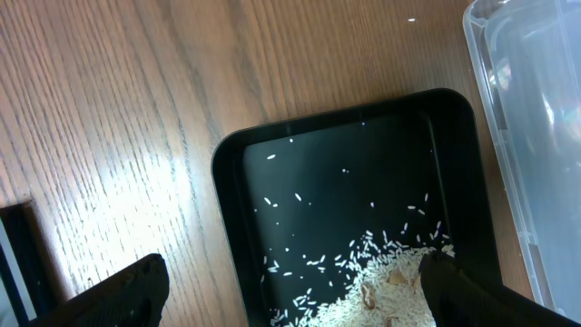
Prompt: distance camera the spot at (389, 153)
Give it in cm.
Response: 24.5 cm

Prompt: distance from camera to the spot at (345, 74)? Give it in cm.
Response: 24.2 cm

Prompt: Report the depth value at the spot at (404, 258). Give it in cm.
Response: 25.0 cm

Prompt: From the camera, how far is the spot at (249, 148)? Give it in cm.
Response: 23.4 cm

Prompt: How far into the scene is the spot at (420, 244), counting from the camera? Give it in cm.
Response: 25.2 cm

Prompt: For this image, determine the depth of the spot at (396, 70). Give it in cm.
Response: 24.5 cm

